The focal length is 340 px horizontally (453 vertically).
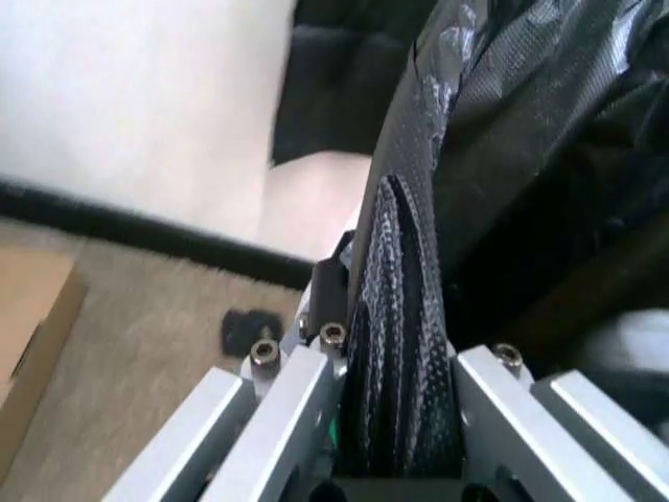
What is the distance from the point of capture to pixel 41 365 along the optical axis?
352 millimetres

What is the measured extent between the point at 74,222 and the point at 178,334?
0.19m

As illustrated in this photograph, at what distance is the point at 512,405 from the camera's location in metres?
0.07

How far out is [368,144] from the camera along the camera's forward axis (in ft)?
1.40

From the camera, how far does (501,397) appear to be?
69 mm

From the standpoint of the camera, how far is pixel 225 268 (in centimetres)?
53.0

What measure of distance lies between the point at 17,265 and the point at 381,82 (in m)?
0.43

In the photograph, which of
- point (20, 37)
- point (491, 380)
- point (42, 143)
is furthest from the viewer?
point (42, 143)

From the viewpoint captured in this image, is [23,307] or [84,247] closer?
[23,307]

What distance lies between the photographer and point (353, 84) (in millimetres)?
365

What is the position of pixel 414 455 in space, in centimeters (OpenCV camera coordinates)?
(2.0, 3.6, 8.1)

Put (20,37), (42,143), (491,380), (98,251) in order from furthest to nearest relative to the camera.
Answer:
(98,251) > (42,143) > (20,37) > (491,380)

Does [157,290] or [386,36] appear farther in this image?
[157,290]

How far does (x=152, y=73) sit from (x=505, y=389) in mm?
419

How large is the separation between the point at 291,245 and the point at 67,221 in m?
0.31

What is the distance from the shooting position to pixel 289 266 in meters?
0.55

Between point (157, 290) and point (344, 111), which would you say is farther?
point (157, 290)

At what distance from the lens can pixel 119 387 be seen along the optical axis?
396 millimetres

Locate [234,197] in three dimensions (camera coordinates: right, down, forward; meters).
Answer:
(-0.137, -0.059, 0.470)

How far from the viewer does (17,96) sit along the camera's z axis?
0.37 m

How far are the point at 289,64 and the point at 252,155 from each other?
0.14 m

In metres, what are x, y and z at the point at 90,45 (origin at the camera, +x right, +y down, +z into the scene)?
(-0.255, -0.164, 0.351)

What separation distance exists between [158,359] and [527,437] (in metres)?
0.46
